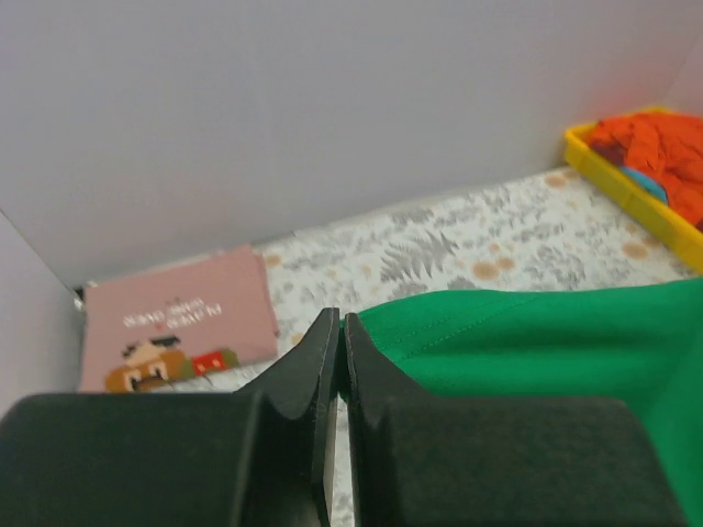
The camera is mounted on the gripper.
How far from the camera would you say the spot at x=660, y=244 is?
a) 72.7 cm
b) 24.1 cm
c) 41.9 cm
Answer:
a)
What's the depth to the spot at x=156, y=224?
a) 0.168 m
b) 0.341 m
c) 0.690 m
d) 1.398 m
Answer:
c)
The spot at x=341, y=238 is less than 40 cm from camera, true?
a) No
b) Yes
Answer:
a)
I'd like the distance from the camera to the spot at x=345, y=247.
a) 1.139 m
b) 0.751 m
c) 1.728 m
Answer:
b)
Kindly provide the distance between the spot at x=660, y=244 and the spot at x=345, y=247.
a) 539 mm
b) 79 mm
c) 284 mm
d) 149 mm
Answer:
a)
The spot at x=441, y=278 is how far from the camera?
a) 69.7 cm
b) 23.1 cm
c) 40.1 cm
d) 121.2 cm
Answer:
a)
